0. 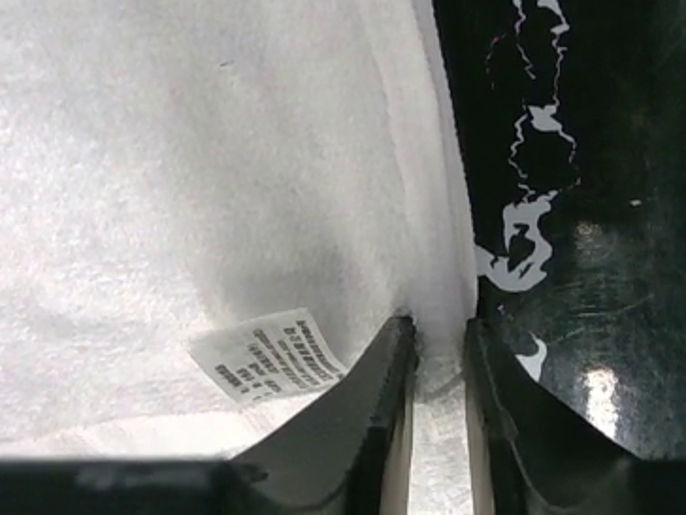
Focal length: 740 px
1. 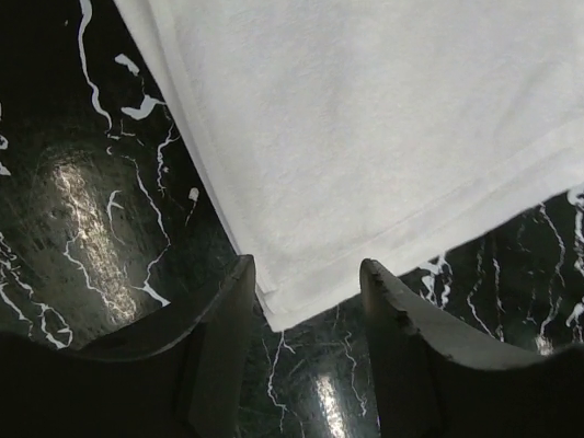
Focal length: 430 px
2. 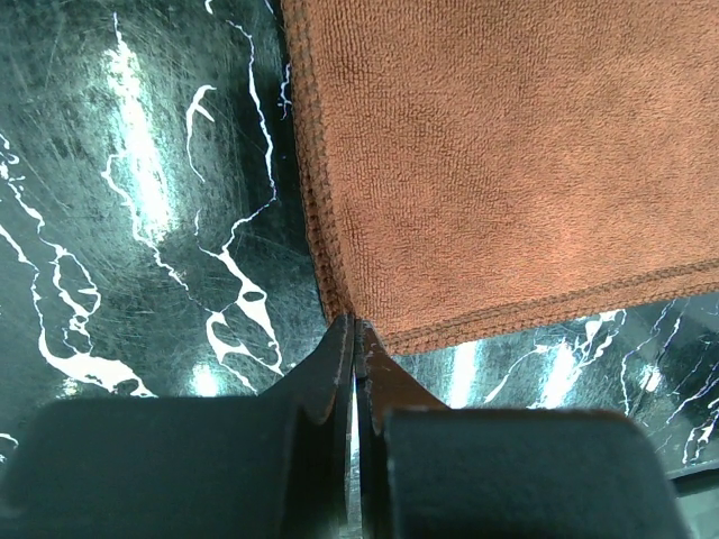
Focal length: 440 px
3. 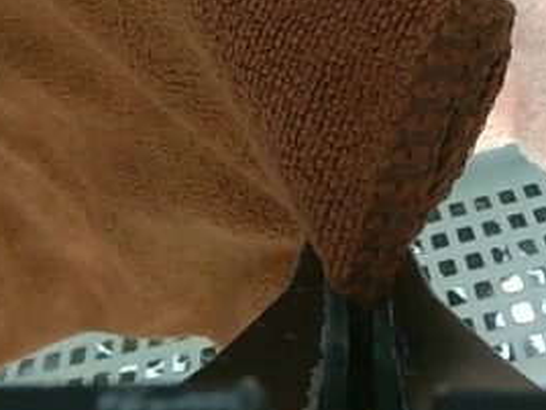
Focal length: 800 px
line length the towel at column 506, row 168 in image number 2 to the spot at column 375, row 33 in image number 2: 6 centimeters
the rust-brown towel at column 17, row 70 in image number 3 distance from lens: 18 centimeters
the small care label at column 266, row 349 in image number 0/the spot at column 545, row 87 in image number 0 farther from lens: The small care label at column 266, row 349 in image number 0
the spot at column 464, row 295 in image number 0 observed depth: 15 centimeters
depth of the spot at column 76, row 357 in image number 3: 32 centimeters
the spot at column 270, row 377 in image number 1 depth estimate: 26 centimeters
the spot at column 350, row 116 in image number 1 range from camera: 23 centimeters
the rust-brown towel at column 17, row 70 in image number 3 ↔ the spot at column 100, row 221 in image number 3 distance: 4 centimeters
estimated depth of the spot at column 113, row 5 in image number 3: 15 centimeters
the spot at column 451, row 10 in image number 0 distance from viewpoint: 12 centimeters
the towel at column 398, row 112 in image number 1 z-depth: 24 centimeters
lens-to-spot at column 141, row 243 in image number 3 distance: 20 centimeters
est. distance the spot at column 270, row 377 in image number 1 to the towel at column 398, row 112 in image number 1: 18 centimeters
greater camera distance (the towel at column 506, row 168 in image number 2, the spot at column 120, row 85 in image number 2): The towel at column 506, row 168 in image number 2
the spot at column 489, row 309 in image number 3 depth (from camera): 28 centimeters
